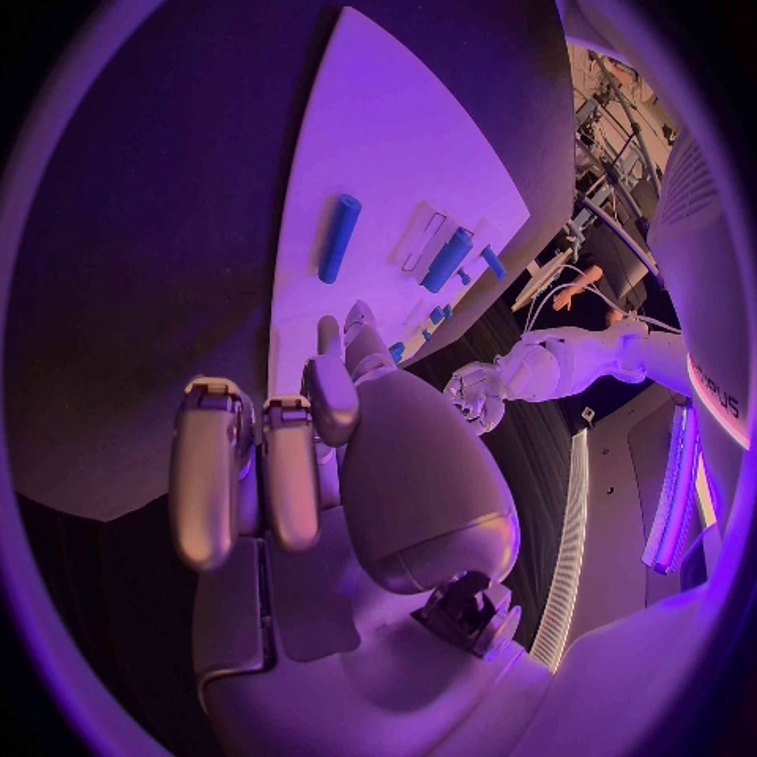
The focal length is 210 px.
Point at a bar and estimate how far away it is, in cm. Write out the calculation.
Pixel: (339, 235)
Edges: (324, 280), (352, 197)
Apparent span = √((352 − 324)² + (280 − 197)²) = 88 px
Physical span ≈ 4.9 cm
Distance = focal length × physical span / apparent span = 210 × 4.9 / 88 = 11.7 cm
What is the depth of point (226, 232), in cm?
8.7
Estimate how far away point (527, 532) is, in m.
1.171
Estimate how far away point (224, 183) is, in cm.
6.9
